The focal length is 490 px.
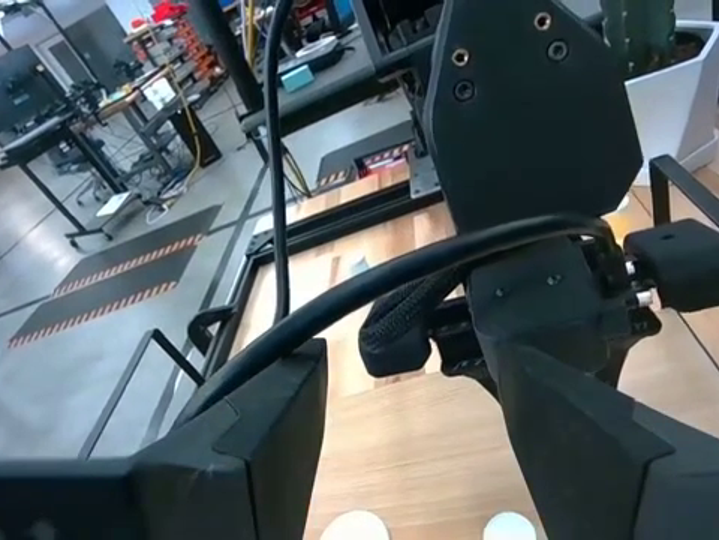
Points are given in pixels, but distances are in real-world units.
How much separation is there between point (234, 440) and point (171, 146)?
15.682ft

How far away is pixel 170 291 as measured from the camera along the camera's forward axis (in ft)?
9.186

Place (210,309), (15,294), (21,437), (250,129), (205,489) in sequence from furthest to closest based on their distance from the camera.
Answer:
(15,294) > (21,437) > (250,129) > (210,309) > (205,489)

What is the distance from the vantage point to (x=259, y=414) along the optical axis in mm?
70

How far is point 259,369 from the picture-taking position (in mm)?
92

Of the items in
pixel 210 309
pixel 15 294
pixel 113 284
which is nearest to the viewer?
pixel 210 309

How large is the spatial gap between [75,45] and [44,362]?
2.902 metres

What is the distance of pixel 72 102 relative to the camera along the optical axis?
3843 millimetres

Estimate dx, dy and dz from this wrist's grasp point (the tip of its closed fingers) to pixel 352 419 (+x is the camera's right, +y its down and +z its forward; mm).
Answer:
(-18, 110, 315)

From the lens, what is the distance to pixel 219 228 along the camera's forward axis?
3.190 metres

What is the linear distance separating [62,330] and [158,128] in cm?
185.7

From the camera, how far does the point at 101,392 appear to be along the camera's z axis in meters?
2.299

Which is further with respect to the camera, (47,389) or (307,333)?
(47,389)

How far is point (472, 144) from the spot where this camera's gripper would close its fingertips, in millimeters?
70

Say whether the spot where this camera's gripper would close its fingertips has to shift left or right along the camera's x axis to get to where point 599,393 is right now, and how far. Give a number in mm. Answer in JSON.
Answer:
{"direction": "right", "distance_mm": 26}

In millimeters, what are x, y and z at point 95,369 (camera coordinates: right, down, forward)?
(-1348, 508, 2481)

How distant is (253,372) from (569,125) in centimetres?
11.2

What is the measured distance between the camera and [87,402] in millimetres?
2270

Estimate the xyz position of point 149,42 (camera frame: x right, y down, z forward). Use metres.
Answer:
(-1.974, -2.129, 4.575)

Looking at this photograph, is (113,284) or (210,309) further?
(113,284)

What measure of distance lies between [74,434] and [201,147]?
282.1 cm

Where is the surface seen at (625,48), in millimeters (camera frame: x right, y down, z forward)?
(277, -230, 496)

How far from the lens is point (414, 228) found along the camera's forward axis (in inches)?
27.68

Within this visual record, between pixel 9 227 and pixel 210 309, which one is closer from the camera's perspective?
pixel 210 309

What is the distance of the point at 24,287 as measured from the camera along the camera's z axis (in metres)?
3.980

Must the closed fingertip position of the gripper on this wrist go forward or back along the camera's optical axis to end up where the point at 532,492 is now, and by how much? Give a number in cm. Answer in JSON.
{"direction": "back", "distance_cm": 2.2}

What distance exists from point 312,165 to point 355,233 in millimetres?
2445
